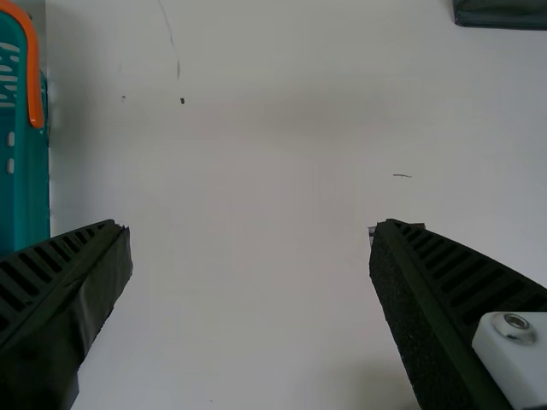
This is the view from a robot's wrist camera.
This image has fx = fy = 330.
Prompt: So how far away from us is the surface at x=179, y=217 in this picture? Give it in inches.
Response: 13.0 in

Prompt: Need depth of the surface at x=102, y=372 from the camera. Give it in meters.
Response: 0.294 m

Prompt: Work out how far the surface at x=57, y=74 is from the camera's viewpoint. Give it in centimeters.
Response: 32.9 cm

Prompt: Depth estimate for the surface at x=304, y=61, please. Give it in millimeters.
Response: 385 mm

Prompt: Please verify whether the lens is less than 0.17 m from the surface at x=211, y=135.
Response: no

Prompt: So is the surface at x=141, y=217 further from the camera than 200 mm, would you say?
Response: yes

